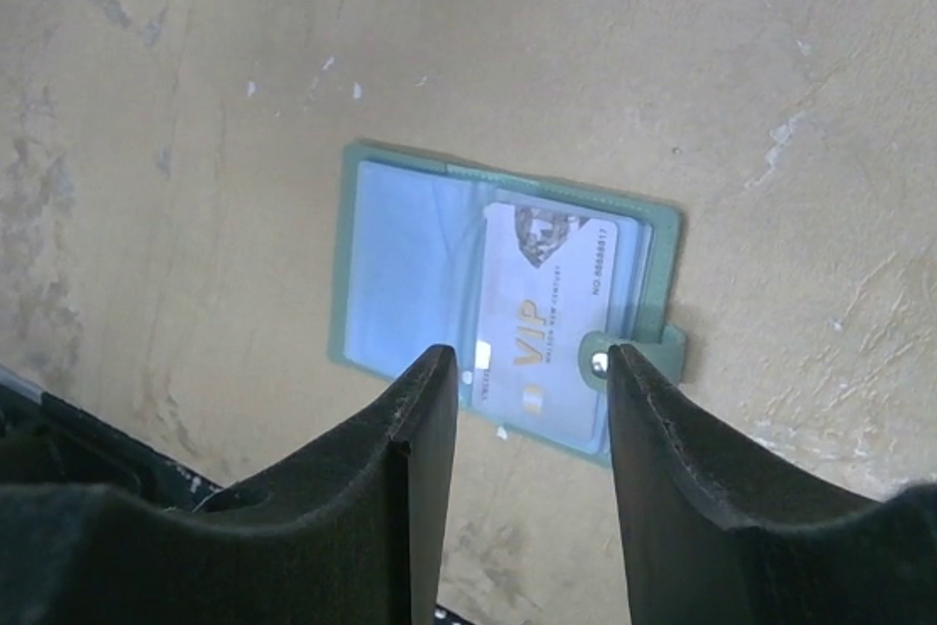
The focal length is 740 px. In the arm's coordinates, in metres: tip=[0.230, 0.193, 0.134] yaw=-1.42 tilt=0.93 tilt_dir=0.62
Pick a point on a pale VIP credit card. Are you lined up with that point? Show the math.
Pale VIP credit card: at (546, 283)
Going straight down, the gripper lands at: (717, 295)
Gap right in the image: about -0.065 m
Gap up in the image: about 0.002 m
Image right, in the arm's axes = (cos(yaw), sin(yaw)) = (cos(-1.42), sin(-1.42)) = (0.150, -0.989)
Image up, in the arm's axes = (-sin(yaw), cos(yaw)) = (0.989, 0.150)
Move = gap right * image right + gap up * image up = -0.065 * (0.150, -0.989) + 0.002 * (0.989, 0.150) = (-0.008, 0.065) m
Goal = tip + move = (0.230, 0.193) + (-0.008, 0.065) = (0.222, 0.258) m
Distance to move = sqrt((-0.008)^2 + 0.065^2) = 0.065 m
Lined up (within 0.02 m)? 0.065 >= 0.02, so no
